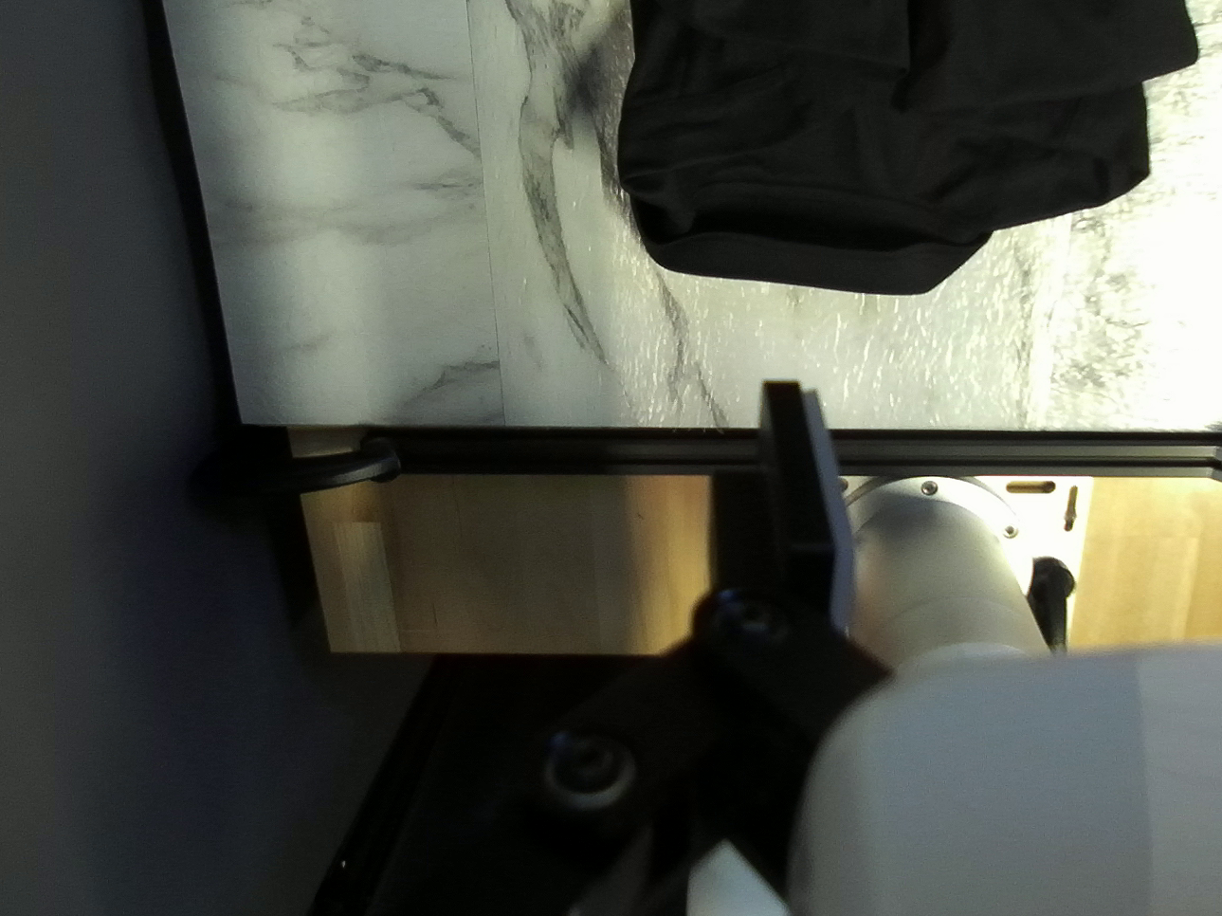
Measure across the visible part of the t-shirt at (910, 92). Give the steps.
True span ≈ 24.8 cm
Edge pixels: (626, 92), (1141, 92)
Span in pixels = 1141 - 626 = 515 px
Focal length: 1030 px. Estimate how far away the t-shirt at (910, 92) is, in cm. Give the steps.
Distance from the camera = focal length * true span / span in pixels = 1030 * 24.8 / 515 = 49.6 cm
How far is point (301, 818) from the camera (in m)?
0.736
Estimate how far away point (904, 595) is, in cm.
49.3
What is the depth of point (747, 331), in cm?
56.9
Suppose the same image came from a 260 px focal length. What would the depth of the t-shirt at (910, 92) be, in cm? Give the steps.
Distance from the camera = focal length * true span / span in pixels = 260 * 24.8 / 515 = 12.5 cm
